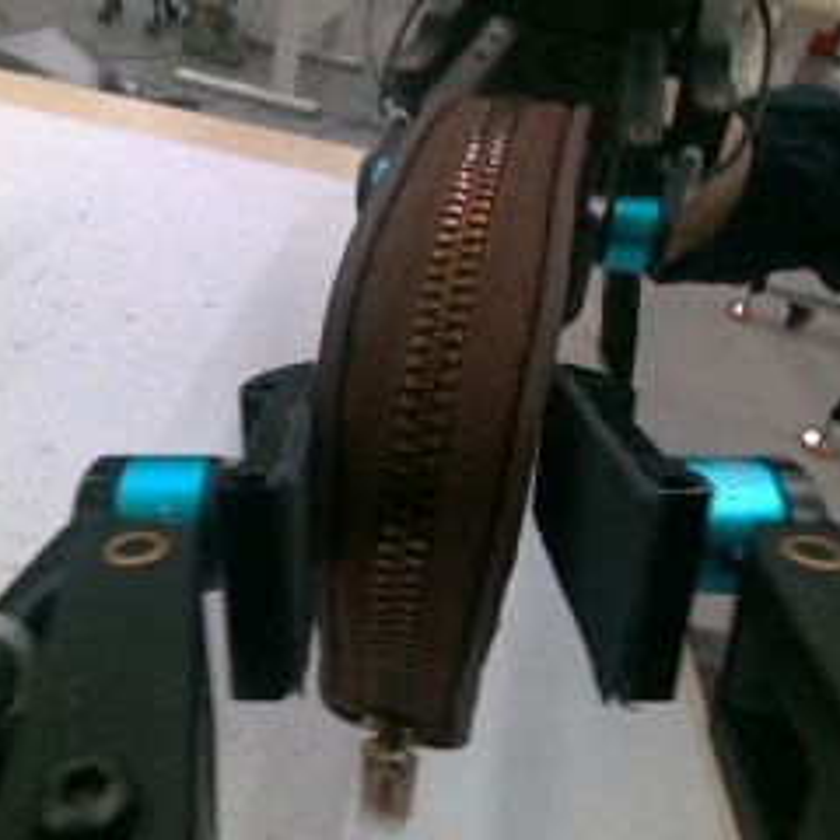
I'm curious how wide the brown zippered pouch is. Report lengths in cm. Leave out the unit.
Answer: 2.9
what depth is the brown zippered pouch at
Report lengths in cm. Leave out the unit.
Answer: 9.4
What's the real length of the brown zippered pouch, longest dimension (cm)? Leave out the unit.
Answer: 9.4
